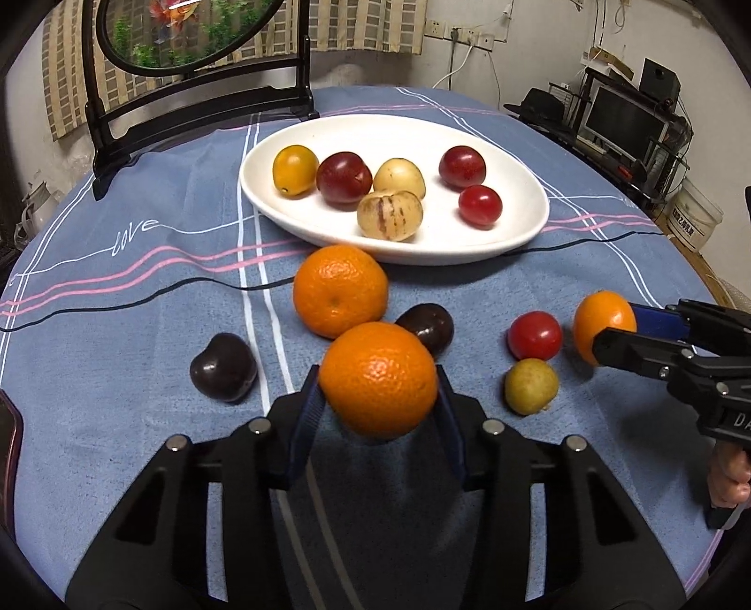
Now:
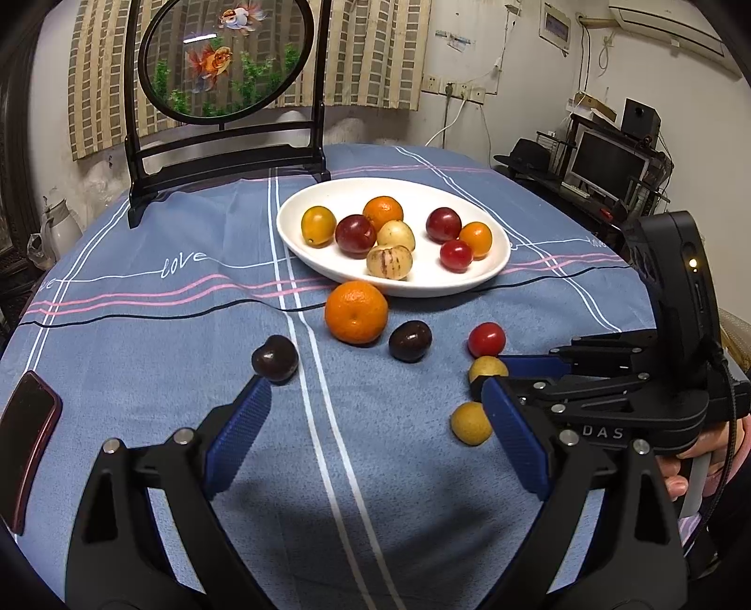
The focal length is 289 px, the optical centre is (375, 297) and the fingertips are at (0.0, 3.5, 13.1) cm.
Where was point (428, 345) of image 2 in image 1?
[449, 341]
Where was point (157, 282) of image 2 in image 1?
[108, 262]
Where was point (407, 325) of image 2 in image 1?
[417, 311]
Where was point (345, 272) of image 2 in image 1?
[326, 232]
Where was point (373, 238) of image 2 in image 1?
[367, 182]
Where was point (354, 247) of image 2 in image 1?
[341, 195]
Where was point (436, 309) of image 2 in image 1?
[456, 282]
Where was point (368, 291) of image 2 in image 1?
[356, 261]
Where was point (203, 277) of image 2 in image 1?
[150, 250]
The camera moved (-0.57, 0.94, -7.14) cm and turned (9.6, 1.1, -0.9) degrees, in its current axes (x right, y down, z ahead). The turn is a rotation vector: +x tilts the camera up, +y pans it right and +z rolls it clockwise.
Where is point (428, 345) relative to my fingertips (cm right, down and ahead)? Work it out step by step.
Match in image 1: (449, 341)
Lens distortion: small
Without the rotation = (449, 341) rotated by (-9.6, -1.1, 0.9) degrees = (445, 393)
Shift in y = 393 − 345 = 48 px
Pixels from centre = 393 − 297 = 96 px
Depth = (focal length × move down − pixels from centre × move ahead) ÷ shift = (289 × 0.94 − 96 × (-7.14)) ÷ 48 = (271.66 − (-685.44)) ÷ 48 = 957.1 ÷ 48 = 19.9 cm
Right of the camera = (x − centre x) × depth ÷ focal length = (428 − 375) × 19.9 ÷ 289 = 3.6 cm
Down from the camera = (y − centre y) × depth ÷ focal length = (345 − 297) × 19.9 ÷ 289 = 3.3 cm
From the fingertips = (right, down, depth) − fingertips = (3.6, 3.3, 19.9) − (0.0, 3.5, 13.1) = (3.6, -0.2, 6.8) cm
Between the fingers? no
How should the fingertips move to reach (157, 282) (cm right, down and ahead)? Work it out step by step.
Match in image 1: (108, 262)
Lens distortion: too large to triangulate
Depth by eye ≈ 23.2 cm
Right of the camera ≈ -22.1 cm
Down from the camera ≈ -1.6 cm
From the fingertips = (right, down, depth) − fingertips = (-22.1, -1.6, 23.2) − (0.0, 3.5, 13.1) = (-22.1, -5.1, 10.1) cm
Between the fingers? no
